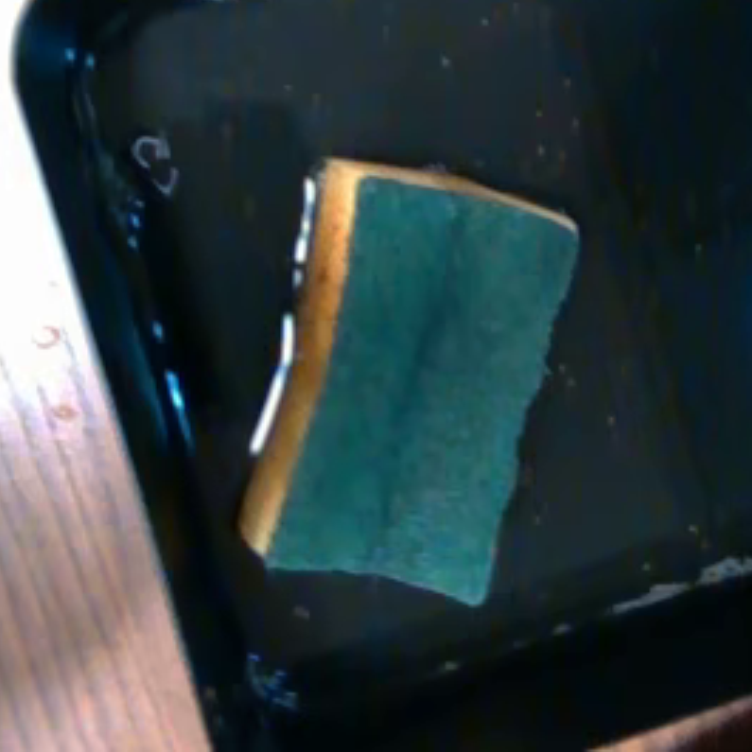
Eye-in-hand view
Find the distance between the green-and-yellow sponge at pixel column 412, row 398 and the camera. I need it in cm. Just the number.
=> 20.1
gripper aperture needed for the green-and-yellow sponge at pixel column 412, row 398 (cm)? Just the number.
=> 5.2
